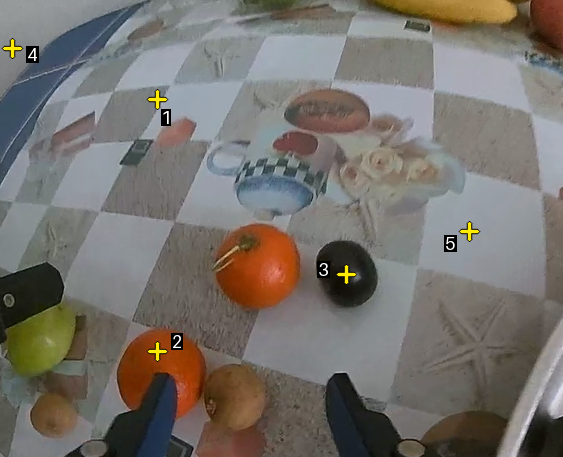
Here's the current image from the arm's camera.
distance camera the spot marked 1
27.0 centimeters

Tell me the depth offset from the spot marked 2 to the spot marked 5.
2.9 centimeters

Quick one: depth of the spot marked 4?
56.7 centimeters

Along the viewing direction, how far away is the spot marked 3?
13.9 centimeters

